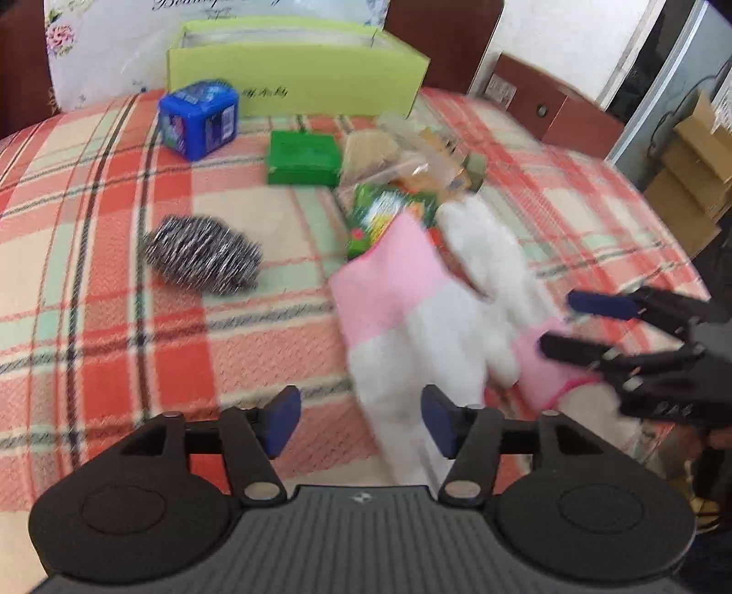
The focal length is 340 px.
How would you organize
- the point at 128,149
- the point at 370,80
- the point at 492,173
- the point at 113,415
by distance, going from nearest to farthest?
the point at 113,415 < the point at 128,149 < the point at 370,80 < the point at 492,173

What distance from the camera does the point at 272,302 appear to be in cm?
20.1

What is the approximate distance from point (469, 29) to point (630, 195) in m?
0.486

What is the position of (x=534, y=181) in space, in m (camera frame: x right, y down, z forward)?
(0.235, -0.173, 0.395)

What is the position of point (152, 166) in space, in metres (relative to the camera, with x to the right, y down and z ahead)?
(-0.185, -0.127, 0.240)

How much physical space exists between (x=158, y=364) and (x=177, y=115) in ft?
0.659

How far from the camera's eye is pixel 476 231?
9.59 inches

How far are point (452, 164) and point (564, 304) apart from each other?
0.166 m

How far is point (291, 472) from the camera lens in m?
0.150

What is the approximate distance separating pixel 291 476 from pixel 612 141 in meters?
0.842

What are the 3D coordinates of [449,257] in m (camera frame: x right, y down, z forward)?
(0.067, -0.039, 0.249)

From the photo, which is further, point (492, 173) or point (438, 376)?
point (492, 173)

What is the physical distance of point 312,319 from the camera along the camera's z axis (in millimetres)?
201

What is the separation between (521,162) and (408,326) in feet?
1.240

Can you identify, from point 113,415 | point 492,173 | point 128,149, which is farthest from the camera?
point 492,173

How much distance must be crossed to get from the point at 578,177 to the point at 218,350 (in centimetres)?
59.1

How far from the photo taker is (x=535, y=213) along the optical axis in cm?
34.8

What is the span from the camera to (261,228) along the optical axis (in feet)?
0.760

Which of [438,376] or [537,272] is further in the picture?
[537,272]

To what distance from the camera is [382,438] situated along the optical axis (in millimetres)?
165

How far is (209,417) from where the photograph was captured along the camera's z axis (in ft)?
0.506

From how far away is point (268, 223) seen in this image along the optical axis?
0.773 feet
